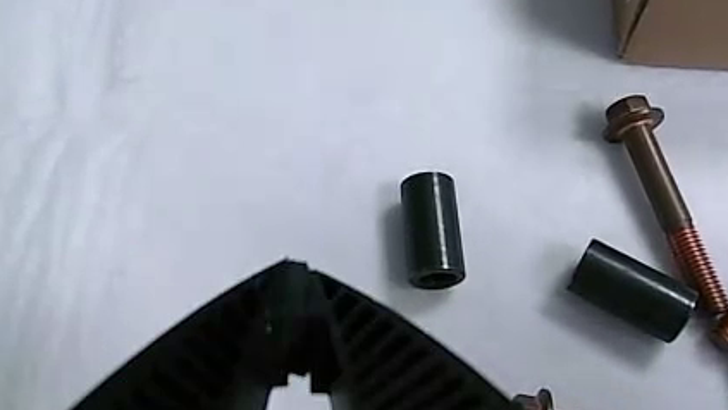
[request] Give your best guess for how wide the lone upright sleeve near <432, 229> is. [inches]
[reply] 0.7
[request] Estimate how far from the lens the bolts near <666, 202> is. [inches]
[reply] 9.9
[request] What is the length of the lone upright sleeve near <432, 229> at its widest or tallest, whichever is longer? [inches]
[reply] 1.5
